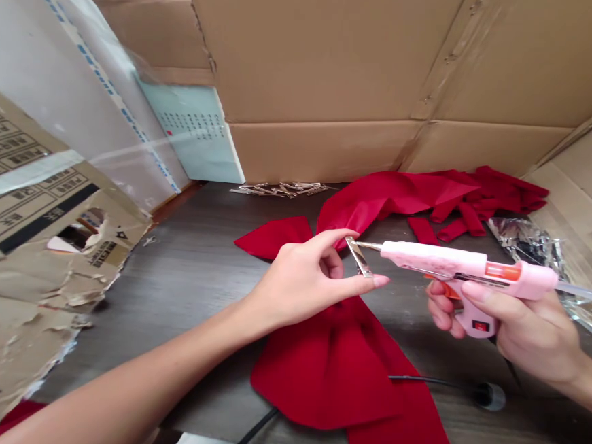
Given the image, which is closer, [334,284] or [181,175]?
[334,284]

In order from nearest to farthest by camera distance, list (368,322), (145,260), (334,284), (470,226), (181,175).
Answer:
(334,284)
(368,322)
(145,260)
(470,226)
(181,175)

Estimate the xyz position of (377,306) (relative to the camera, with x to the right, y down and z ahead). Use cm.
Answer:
(10.0, 13.6, 26.4)

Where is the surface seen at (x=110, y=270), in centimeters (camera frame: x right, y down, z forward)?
(-24.7, 8.6, 29.6)

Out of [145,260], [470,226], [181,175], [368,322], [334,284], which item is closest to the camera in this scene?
[334,284]

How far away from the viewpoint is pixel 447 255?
154 millimetres

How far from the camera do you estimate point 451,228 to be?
1.204ft

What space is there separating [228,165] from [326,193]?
8.90 inches

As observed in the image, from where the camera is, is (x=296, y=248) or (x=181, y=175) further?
(x=181, y=175)

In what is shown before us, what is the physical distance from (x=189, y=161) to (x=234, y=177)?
0.107 m

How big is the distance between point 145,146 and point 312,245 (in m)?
0.415

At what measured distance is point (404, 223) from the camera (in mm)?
402

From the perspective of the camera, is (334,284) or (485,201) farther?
(485,201)

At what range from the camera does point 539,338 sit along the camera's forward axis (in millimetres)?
129

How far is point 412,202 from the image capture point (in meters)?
0.412

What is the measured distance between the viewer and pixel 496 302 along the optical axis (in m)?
0.137

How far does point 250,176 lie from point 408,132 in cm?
33.1

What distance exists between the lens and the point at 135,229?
0.352 metres

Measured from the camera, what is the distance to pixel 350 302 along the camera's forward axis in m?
0.235

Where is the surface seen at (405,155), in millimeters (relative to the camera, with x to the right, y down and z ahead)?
(233, -188, 463)

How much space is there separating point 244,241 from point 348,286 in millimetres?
207

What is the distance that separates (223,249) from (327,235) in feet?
0.645

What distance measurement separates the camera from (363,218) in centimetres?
36.2
